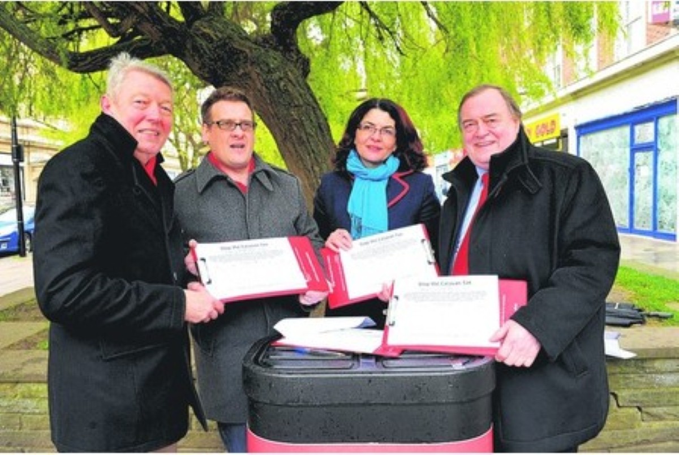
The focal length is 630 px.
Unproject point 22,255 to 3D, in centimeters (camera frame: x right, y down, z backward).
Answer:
(-732, 65, -1466)

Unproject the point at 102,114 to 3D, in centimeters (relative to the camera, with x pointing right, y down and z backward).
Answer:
(-75, -36, -200)

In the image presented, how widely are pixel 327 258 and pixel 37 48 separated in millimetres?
3639

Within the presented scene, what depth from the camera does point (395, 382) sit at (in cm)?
154

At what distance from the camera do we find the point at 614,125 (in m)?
16.2

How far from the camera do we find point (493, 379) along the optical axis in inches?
65.1

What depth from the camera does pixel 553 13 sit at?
568 cm

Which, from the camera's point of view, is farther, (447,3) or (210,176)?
(447,3)

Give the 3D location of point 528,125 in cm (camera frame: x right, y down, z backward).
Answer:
(680, -366, -2283)

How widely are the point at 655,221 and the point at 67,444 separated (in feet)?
48.9

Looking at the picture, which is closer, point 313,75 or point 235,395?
point 235,395

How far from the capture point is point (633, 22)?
48.4 feet

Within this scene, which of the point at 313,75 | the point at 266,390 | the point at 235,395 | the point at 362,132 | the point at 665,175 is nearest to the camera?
the point at 266,390

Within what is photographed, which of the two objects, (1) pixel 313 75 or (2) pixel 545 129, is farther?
(2) pixel 545 129

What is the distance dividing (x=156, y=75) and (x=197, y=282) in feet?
2.29

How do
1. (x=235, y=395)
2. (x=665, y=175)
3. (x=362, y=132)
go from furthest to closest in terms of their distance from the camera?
(x=665, y=175)
(x=362, y=132)
(x=235, y=395)

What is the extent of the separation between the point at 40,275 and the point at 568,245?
1.53 metres

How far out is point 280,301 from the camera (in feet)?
7.86

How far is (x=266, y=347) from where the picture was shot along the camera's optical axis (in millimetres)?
1810

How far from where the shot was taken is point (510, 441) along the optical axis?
1863 mm

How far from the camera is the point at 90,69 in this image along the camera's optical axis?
5.66 metres

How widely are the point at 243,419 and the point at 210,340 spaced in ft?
1.03

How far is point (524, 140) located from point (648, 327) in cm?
263
